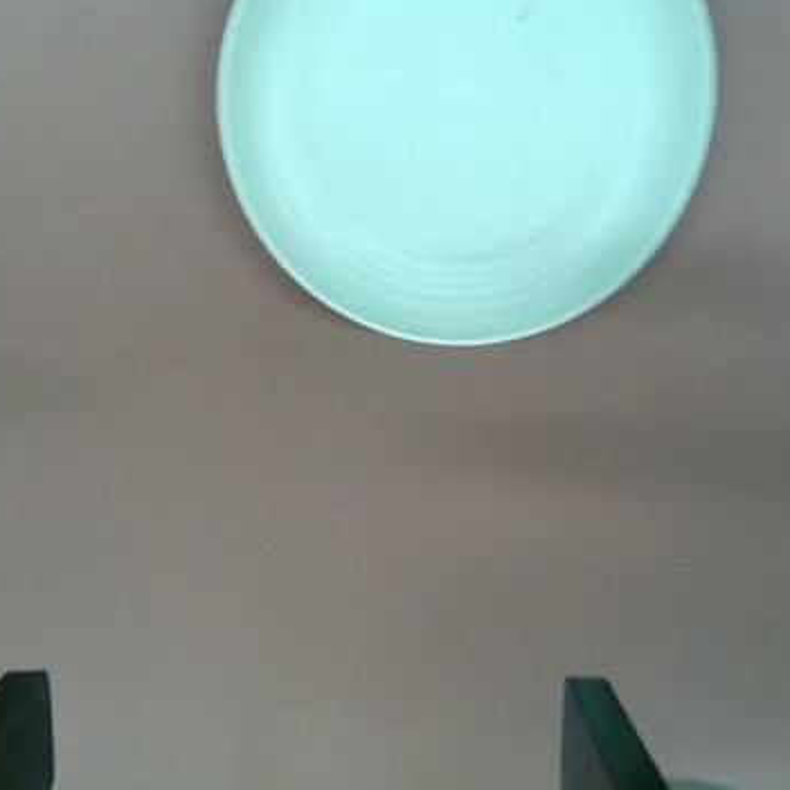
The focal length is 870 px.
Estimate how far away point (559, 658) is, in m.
0.522
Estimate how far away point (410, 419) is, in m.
0.474
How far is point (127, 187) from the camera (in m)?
0.437
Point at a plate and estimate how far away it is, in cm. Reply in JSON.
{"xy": [469, 59], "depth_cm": 41.1}
